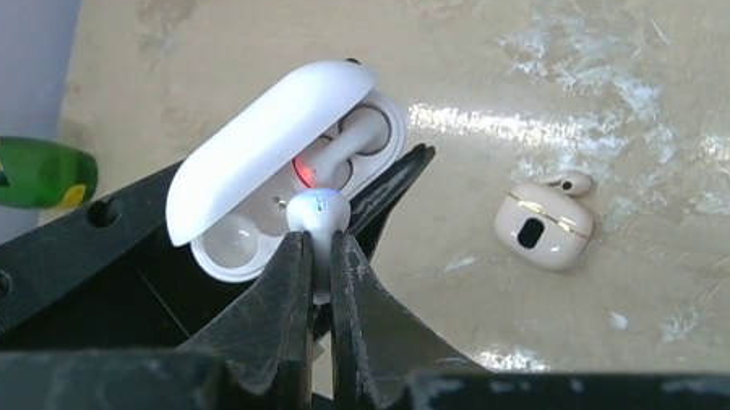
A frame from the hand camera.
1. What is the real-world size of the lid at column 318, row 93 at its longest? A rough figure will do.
60 mm.
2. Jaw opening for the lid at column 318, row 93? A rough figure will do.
17 mm.
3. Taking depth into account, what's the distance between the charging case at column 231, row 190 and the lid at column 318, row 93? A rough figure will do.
31 mm.
